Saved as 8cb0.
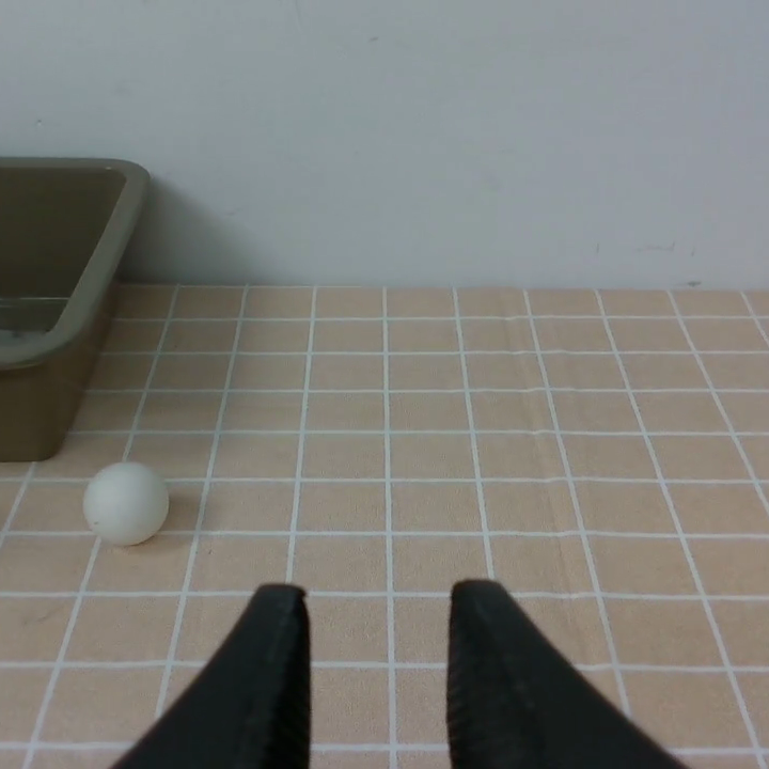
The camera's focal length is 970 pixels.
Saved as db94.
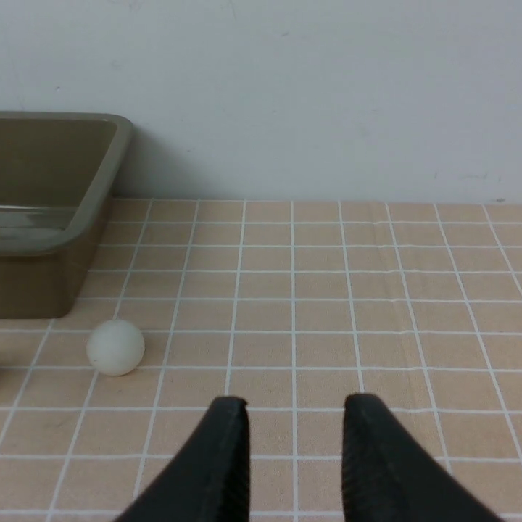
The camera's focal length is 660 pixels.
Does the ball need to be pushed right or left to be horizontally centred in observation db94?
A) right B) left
A
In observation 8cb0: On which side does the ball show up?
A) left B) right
A
